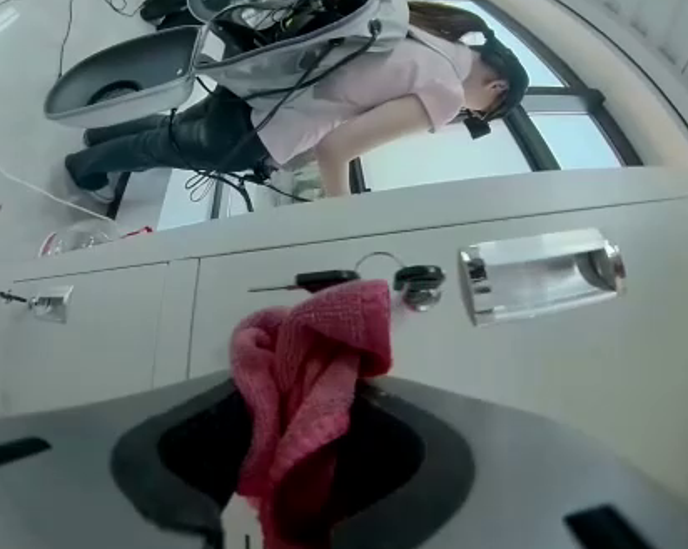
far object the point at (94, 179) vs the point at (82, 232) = point at (94, 179)
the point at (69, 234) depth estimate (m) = 0.55
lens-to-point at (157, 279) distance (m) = 0.17
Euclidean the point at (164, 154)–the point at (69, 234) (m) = 0.49
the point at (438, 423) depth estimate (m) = 0.06
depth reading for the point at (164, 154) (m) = 0.54
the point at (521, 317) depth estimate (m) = 0.13
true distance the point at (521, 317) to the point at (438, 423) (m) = 0.10
